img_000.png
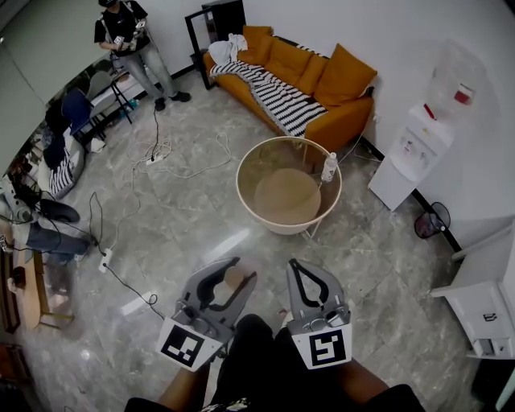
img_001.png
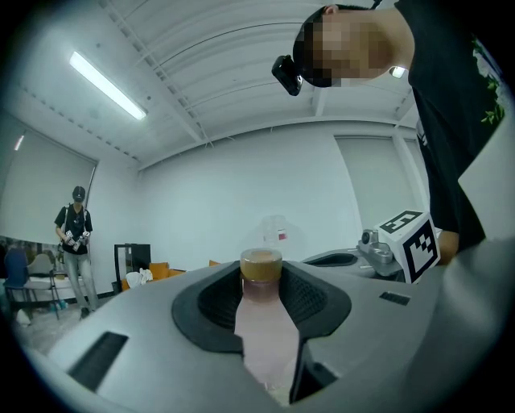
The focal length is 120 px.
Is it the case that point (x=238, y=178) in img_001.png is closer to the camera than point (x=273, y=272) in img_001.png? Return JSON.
{"value": false}
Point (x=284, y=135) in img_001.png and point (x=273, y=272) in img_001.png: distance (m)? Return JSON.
{"value_m": 2.16}
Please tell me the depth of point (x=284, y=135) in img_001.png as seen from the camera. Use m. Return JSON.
{"value_m": 1.81}
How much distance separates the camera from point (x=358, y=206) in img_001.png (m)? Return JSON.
{"value_m": 1.53}
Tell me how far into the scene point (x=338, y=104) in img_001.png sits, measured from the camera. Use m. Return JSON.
{"value_m": 1.43}
